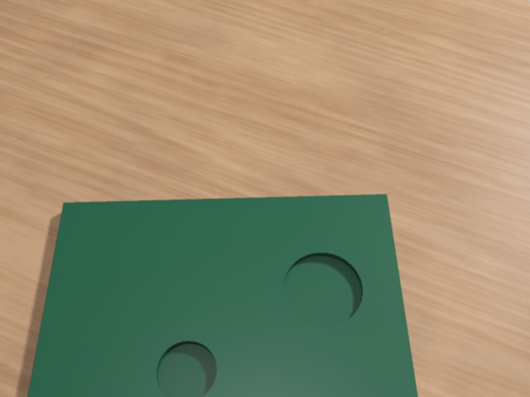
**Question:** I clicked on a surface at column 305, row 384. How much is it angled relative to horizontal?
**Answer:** 0 degrees

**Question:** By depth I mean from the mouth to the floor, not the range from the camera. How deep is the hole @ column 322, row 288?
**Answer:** 0.5 cm

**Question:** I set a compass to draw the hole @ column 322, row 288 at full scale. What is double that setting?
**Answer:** 4.2 cm

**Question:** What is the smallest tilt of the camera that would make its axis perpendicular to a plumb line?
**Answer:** 59 degrees

